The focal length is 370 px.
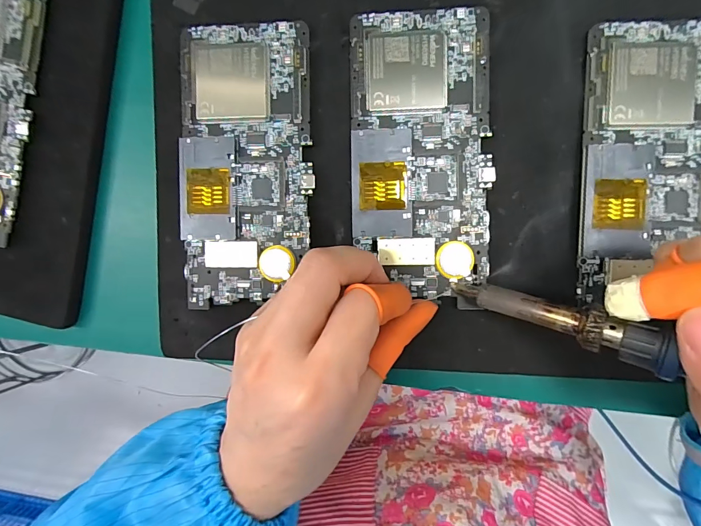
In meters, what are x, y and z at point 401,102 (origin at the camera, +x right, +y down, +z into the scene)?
(0.027, -0.084, 0.193)

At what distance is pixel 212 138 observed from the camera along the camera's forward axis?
0.20m

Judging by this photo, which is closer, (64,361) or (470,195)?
(470,195)

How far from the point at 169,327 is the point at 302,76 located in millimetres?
165

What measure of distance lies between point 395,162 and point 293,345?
11.1 cm

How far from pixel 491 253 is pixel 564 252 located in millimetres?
40

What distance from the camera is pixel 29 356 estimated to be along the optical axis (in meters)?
0.97

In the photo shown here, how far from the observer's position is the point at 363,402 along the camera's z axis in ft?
0.56

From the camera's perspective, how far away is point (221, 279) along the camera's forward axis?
8.19 inches

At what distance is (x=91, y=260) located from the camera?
23.2 cm

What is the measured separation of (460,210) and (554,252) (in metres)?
0.06

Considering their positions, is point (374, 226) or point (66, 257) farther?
point (66, 257)

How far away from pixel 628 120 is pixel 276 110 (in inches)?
7.17

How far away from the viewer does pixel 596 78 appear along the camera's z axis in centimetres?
18.6

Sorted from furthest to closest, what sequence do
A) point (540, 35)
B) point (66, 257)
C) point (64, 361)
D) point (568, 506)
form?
1. point (64, 361)
2. point (568, 506)
3. point (66, 257)
4. point (540, 35)

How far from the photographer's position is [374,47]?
192 mm

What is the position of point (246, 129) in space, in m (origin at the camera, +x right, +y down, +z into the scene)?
(-0.057, -0.073, 0.202)

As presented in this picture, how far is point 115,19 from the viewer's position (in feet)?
0.69

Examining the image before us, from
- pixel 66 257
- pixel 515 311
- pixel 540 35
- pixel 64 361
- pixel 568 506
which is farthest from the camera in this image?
pixel 64 361

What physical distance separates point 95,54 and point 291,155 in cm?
12.7

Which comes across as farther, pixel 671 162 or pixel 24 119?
pixel 24 119

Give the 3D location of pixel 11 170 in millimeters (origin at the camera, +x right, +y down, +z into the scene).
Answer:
(-195, -53, 211)

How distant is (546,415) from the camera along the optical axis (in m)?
0.38
